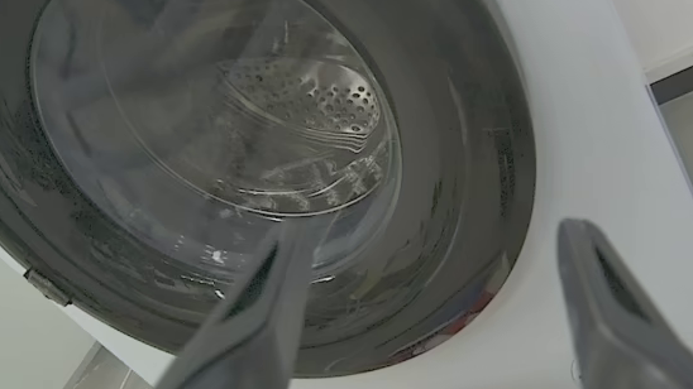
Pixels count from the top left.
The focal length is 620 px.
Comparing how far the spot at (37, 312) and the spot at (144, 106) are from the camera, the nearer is the spot at (144, 106).
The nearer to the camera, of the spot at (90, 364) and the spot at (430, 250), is the spot at (430, 250).
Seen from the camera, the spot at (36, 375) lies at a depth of 1402 mm.
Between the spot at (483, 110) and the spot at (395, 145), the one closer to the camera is the spot at (483, 110).
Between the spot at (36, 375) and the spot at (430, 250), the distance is 1217 mm.
